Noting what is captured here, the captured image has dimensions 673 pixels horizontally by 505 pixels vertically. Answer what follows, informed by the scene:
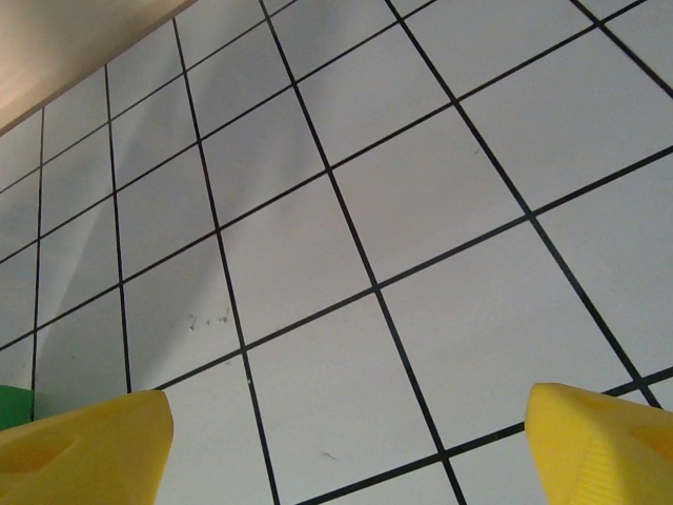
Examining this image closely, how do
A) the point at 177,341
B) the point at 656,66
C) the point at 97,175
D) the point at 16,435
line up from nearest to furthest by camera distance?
1. the point at 16,435
2. the point at 656,66
3. the point at 177,341
4. the point at 97,175

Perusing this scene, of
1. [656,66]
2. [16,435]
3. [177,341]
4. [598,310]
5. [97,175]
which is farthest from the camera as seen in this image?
[97,175]

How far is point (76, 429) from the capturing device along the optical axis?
0.073m

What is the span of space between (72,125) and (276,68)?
26.4cm

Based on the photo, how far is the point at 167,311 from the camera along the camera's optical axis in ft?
1.041

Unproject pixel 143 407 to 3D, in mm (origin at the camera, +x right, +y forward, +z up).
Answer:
(-39, 83, -30)

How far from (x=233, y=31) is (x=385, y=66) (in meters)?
0.184

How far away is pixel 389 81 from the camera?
12.41 inches

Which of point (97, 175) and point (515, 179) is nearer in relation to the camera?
point (515, 179)

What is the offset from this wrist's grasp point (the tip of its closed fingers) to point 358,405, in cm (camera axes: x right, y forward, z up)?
(1.1, 14.6, -5.1)

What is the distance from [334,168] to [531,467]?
0.220 meters

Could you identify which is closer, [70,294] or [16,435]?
[16,435]

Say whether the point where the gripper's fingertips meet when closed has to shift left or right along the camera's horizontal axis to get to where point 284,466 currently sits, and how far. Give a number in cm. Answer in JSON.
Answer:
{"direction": "left", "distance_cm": 3.2}

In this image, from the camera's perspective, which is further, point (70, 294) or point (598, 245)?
point (70, 294)

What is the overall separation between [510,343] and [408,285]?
0.215 feet

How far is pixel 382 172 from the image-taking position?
289 mm

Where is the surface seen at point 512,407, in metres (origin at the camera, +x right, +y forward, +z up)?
(0.090, 0.210, -0.077)

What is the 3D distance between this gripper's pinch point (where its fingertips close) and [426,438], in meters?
0.148

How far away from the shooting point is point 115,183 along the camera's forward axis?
400 mm

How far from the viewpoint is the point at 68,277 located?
0.376 metres

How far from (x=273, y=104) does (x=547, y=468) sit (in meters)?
0.335

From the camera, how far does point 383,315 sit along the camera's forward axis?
0.253 meters

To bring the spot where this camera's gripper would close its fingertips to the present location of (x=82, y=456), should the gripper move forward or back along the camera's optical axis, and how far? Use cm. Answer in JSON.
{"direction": "back", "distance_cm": 2.8}

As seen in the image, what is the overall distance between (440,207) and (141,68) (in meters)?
0.380

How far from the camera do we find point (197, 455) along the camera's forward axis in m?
0.266

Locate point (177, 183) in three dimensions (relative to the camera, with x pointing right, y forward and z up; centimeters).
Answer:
(-14.0, 36.4, 6.5)

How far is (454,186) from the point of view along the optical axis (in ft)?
0.869
